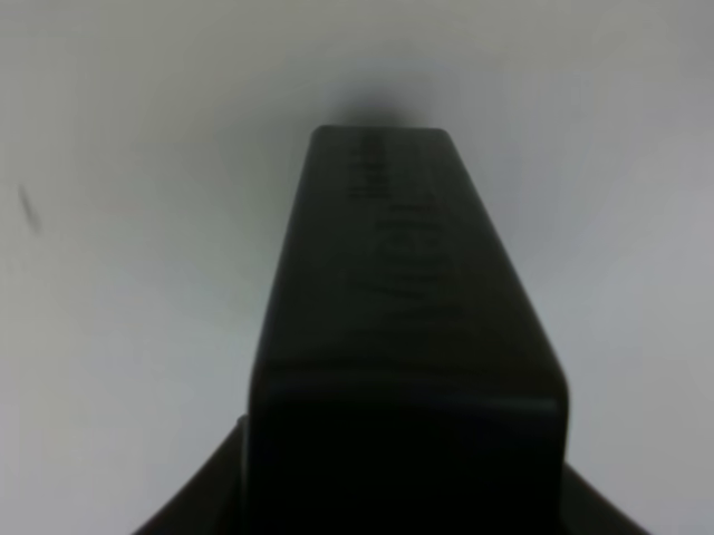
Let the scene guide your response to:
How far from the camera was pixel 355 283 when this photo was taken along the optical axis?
0.298 feet

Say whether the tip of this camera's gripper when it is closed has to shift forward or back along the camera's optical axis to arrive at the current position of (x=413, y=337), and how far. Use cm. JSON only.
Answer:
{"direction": "back", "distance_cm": 4.3}

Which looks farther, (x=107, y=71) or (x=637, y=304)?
(x=637, y=304)

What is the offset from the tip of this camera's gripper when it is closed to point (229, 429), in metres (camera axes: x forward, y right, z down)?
(0.090, -0.046, 0.020)

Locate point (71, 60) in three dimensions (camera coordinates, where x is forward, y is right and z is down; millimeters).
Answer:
(164, -70, -51)

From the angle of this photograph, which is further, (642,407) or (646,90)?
(642,407)

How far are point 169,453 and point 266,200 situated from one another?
0.295 ft

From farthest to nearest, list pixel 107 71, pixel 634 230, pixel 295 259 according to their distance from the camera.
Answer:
pixel 634 230 > pixel 107 71 > pixel 295 259

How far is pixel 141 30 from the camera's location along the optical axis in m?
0.163

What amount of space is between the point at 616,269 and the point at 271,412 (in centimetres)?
15.8

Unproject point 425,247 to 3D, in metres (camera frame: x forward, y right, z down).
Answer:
(0.103, 0.009, -0.004)

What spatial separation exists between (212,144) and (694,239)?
143 millimetres

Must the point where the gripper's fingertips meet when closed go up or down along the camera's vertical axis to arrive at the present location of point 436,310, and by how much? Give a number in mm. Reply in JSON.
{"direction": "up", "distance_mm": 25}

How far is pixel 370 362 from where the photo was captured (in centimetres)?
7.6

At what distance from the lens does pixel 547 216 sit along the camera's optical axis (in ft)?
0.642

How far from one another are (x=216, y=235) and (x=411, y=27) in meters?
0.075

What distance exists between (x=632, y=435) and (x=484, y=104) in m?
0.130

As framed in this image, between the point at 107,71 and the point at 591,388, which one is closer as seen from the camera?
the point at 107,71

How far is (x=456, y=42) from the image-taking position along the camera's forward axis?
172mm

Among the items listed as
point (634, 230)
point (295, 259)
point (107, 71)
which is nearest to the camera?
point (295, 259)

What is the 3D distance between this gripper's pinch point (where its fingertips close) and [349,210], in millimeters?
42

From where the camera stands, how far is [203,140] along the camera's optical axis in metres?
0.176

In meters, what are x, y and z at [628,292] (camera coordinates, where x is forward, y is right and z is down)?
(0.210, 0.081, 0.006)

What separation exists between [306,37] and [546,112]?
0.066 m

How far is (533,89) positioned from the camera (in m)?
0.179

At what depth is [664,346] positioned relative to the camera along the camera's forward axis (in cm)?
22.0

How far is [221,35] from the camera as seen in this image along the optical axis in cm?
16.6
